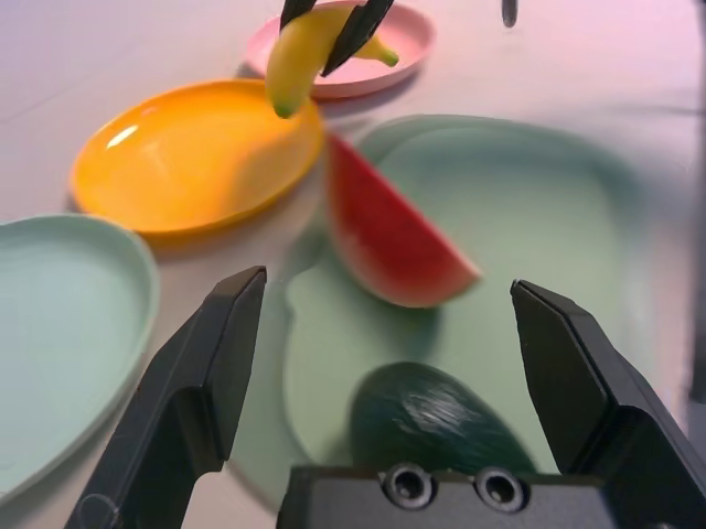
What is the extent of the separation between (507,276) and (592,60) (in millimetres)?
288

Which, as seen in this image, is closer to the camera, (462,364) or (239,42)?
(462,364)

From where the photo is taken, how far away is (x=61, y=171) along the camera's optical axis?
14.65 inches

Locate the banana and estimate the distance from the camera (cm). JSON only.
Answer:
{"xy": [296, 54], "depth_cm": 28.9}

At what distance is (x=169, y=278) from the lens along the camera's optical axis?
0.294m

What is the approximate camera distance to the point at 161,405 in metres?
0.074

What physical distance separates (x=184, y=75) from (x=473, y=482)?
50.6cm

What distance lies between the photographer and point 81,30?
1.863 ft

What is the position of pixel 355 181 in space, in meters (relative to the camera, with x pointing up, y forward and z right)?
(0.047, 0.238, 0.002)

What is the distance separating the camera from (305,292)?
10.69 inches

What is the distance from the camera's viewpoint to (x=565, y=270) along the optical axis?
26.0 centimetres

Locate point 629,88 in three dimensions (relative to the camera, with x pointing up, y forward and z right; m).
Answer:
(0.156, 0.377, 0.242)

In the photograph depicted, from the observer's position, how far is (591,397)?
8.4 cm

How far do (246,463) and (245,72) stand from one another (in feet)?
1.278

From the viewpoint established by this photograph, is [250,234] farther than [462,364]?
Yes

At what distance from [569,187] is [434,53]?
0.229m

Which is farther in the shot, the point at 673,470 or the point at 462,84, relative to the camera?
the point at 462,84

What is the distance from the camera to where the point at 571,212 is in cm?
28.9

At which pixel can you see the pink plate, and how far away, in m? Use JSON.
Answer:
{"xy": [398, 39], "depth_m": 0.472}
